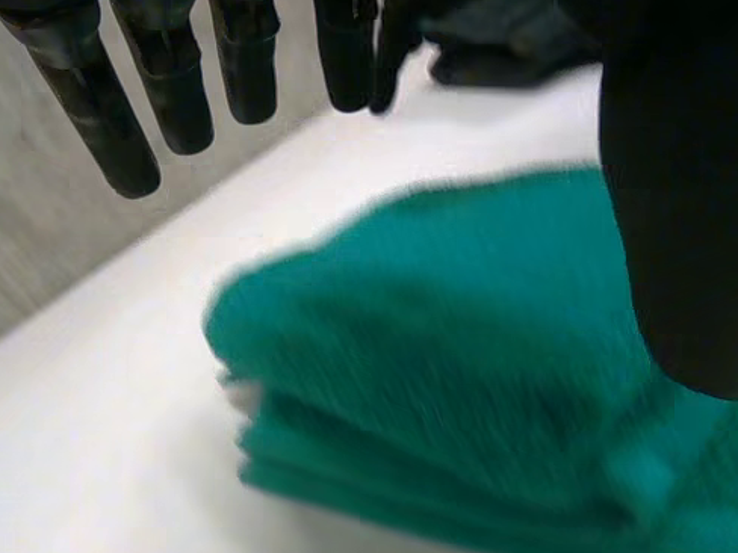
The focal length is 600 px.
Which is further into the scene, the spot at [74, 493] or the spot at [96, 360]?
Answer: Farther: the spot at [96, 360]
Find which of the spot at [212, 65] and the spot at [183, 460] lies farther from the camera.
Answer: I think the spot at [212, 65].
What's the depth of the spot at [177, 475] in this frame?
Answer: About 27.4 centimetres.
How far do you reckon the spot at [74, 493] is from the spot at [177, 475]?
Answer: Best guess: 6.8 centimetres.
